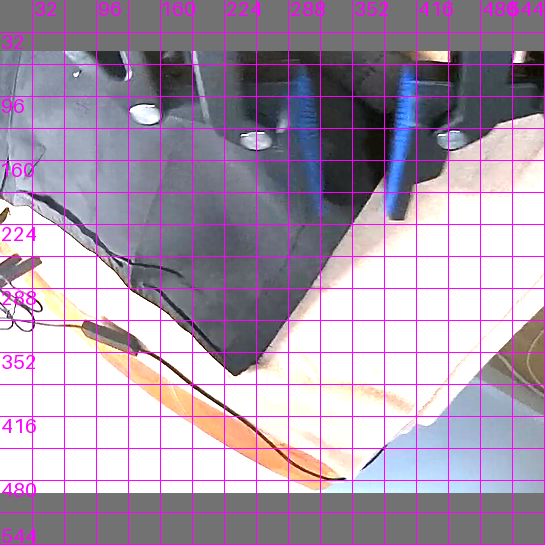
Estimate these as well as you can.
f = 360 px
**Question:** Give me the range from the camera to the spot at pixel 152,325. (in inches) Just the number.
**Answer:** 11

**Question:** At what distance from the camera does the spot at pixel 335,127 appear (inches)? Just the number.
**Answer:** 5

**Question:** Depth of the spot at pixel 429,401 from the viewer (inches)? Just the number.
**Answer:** 7

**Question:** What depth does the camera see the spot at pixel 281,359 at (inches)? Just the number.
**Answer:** 9

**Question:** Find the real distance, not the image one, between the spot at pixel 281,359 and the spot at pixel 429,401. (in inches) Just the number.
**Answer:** 4

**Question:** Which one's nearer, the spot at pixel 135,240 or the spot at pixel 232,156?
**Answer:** spot at pixel 232,156

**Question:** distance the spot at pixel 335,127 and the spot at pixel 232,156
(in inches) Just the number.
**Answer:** 2

